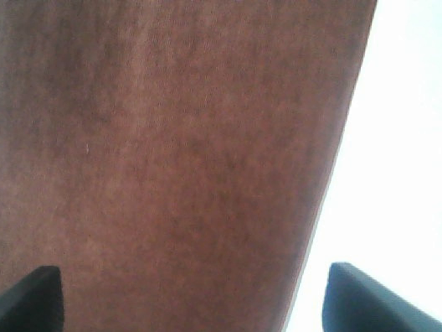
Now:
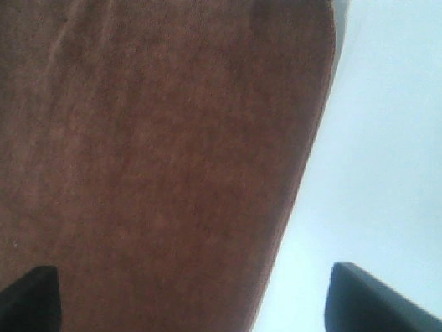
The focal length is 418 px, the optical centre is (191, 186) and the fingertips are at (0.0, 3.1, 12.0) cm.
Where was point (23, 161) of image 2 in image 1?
[92, 67]
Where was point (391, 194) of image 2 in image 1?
out of view
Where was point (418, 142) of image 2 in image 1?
out of view
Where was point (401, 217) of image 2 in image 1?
out of view
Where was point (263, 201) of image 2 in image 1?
[332, 58]
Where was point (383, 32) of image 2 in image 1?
out of view
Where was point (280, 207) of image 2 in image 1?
[350, 60]
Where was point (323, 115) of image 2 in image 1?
out of view
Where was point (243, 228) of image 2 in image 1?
[313, 89]
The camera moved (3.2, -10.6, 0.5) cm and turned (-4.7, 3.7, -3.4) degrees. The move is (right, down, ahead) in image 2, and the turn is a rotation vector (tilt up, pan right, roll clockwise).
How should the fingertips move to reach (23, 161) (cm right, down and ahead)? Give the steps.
Match in image 1: (92, 67)
Lens distortion: small
With the camera's turn undone = (92, 67) rotated by (4.7, -3.7, 3.4) degrees = (68, 20)
Parallax in y = 20 − 161 = -141 px
Pixels from centre = 20 − 186 = -166 px
Depth = (focal length × move down − pixels from centre × move ahead) ÷ parallax = (418 × (-10.6) − (-166) × 0.5) ÷ (-141) = (-4430.8 − (-83)) ÷ (-141) = -4347.8 ÷ (-141) = 30.8 cm
Right of the camera = (x − centre x) × depth ÷ focal length = (23 − 191) × 30.8 ÷ 418 = -12.4 cm
Down from the camera = (y − centre y) × depth ÷ focal length = (161 − 186) × 30.8 ÷ 418 = -1.8 cm
Offset = (right, down, depth) − fingertips = (-12.4, -1.8, 30.8) − (0.0, 3.1, 12.0) = (-12.4, -4.9, 18.8) cm
Between the fingers? no
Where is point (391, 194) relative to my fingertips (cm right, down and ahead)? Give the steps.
Match in image 1: out of view, so can't triangulate
Estimated depth ≈ 23.6 cm
Right of the camera = (x − centre x) × depth ÷ focal length = (391 − 191) × 23.6 ÷ 418 = 11.3 cm
Down from the camera = (y − centre y) × depth ÷ focal length = (194 − 186) × 23.6 ÷ 418 = 0.5 cm
Offset = (right, down, depth) − fingertips = (11.3, 0.5, 23.6) − (0.0, 3.1, 12.0) = (11.3, -2.6, 11.6) cm
Between the fingers? no
